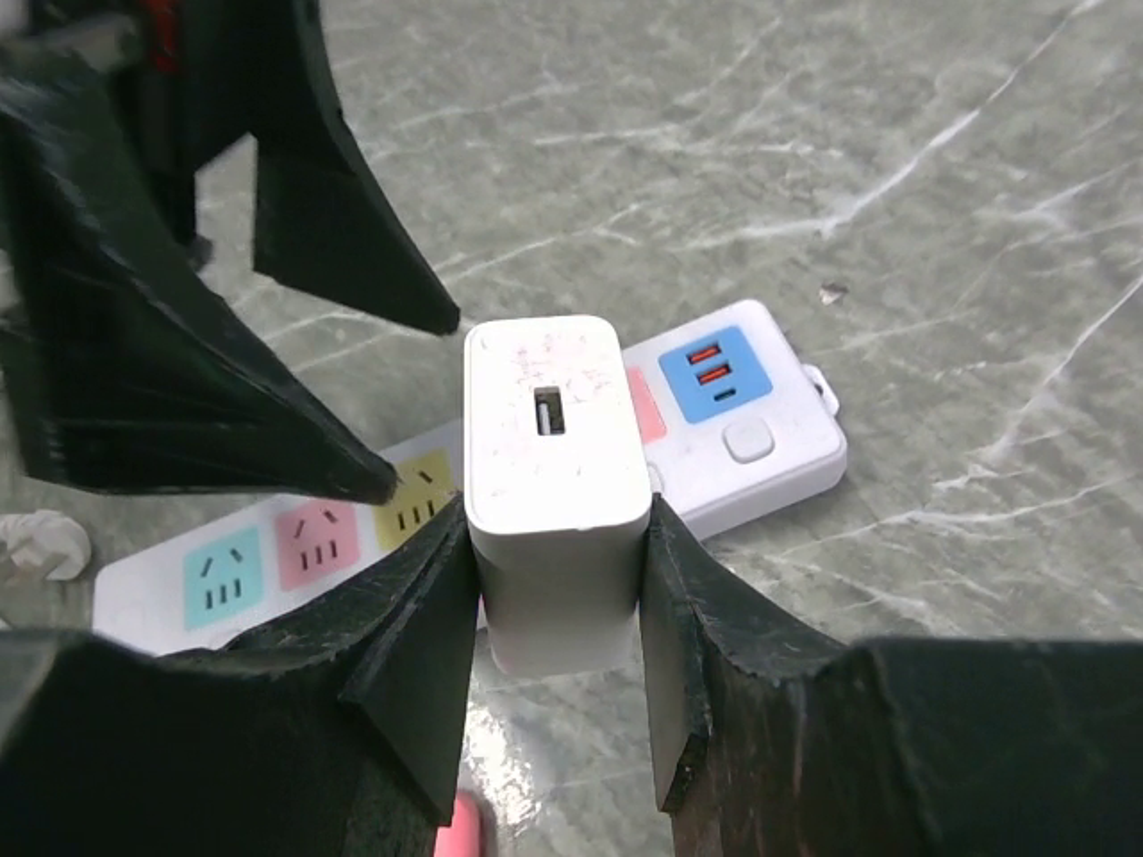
**Question:** Would a gripper moving from the white charger plug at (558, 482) to the white power strip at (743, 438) need to go leftward in the frame?
**Answer:** no

**Question:** After a horizontal mirror of the image, is the white charger plug found to the left or right of the white power strip?
**Answer:** right

**Question:** If a depth map placed the white charger plug at the distance where the white power strip really is, would the mapped distance for the white charger plug be too low or too high?
**Answer:** too high

